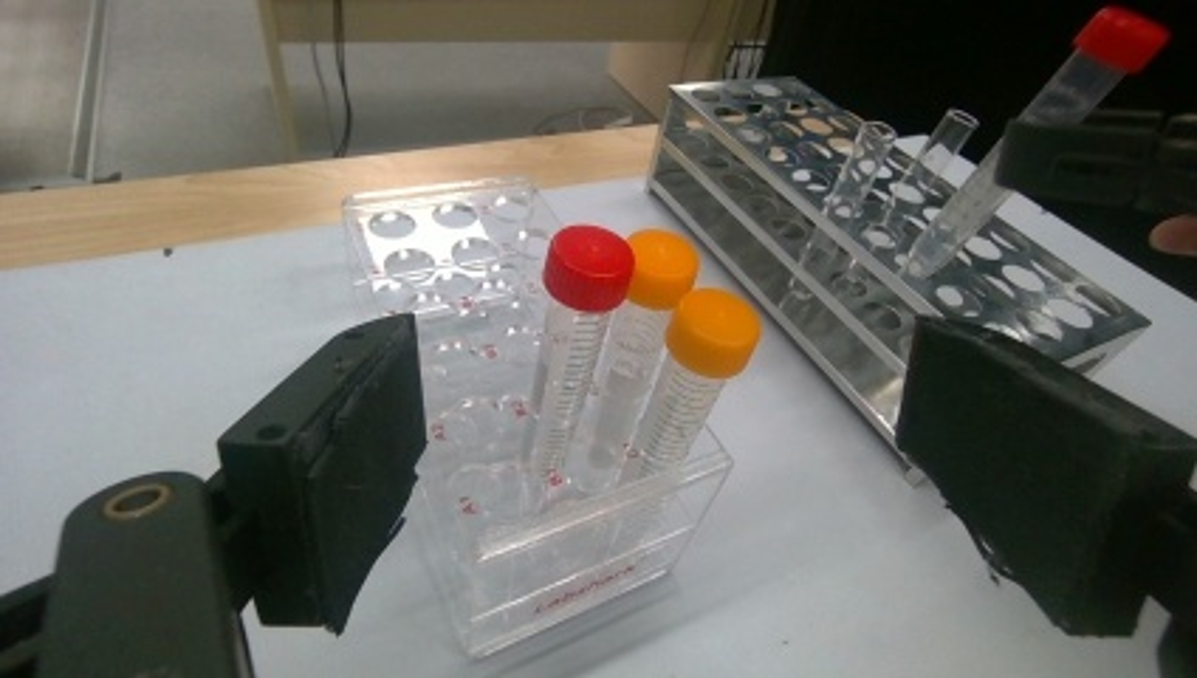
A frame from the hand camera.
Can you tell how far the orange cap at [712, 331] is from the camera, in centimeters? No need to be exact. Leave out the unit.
14

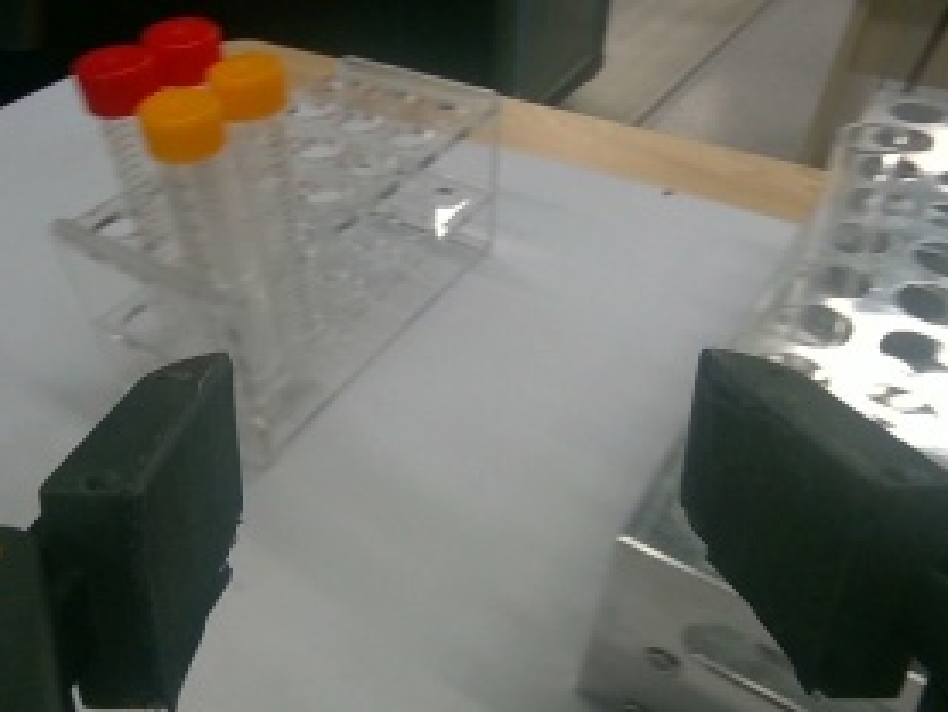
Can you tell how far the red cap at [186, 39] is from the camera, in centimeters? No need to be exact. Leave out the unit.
20

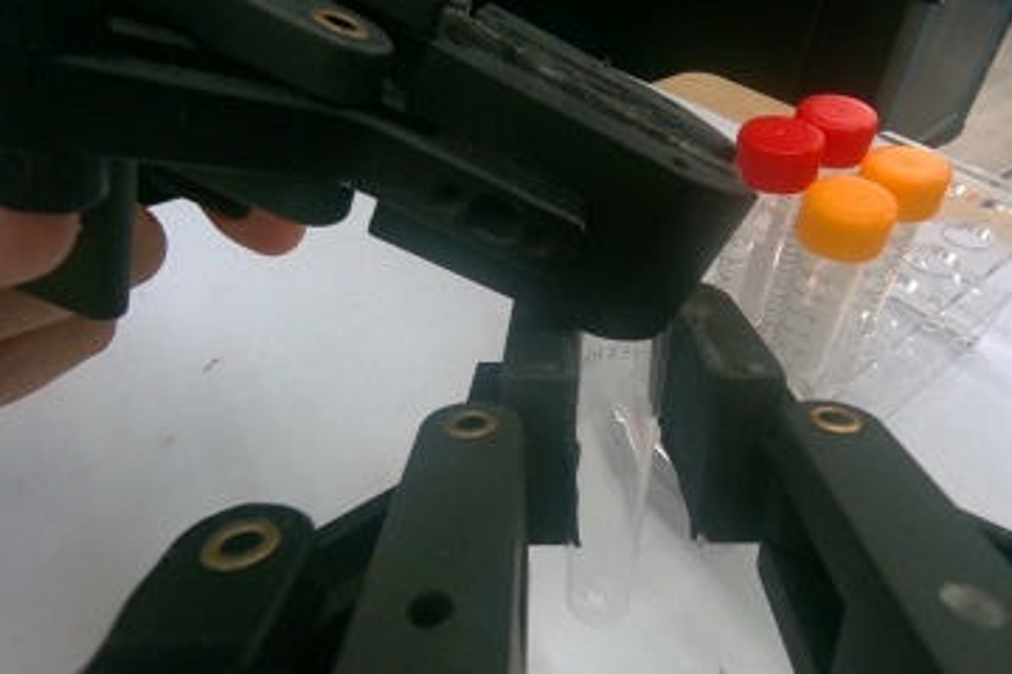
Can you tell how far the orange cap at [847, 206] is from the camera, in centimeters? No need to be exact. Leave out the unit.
14

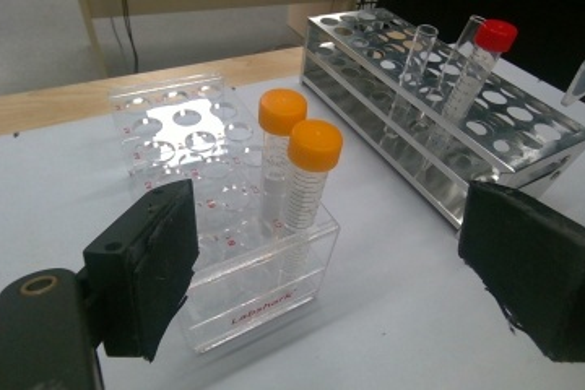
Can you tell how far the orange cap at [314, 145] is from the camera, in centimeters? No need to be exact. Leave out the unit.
13

